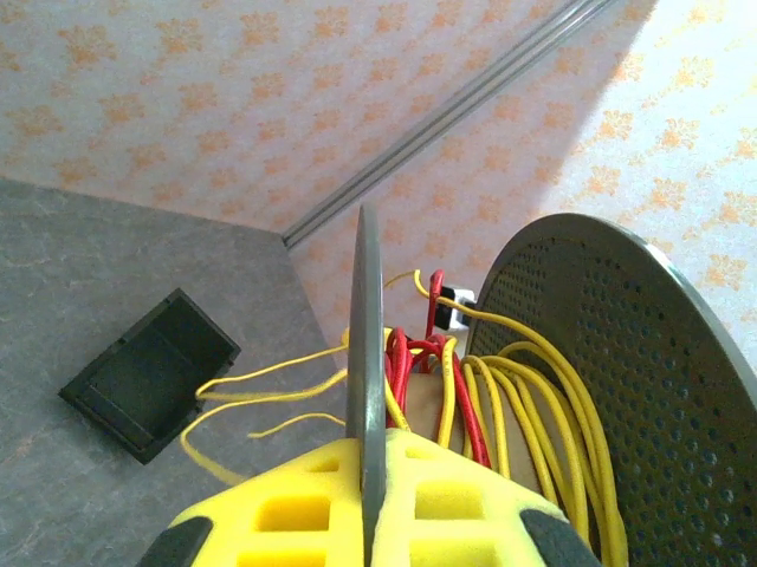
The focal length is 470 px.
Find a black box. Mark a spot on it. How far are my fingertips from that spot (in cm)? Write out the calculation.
Where the fingertips would meet: at (378, 456), depth ≈ 9.4 cm
Black box: at (147, 373), depth ≈ 59.7 cm
Forward = object depth − fingertip depth = 59.7 − 9.4 = 50.3 cm
Right of the fingertips ≈ -29.2 cm
Down from the fingertips ≈ 8.1 cm
Total distance = √(forward² + right² + down²) = √(50.3² + (-29.2)² + 8.1²) = 58.7 cm
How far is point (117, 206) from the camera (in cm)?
70.7
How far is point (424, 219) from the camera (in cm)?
93.3
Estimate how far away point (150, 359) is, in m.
0.611
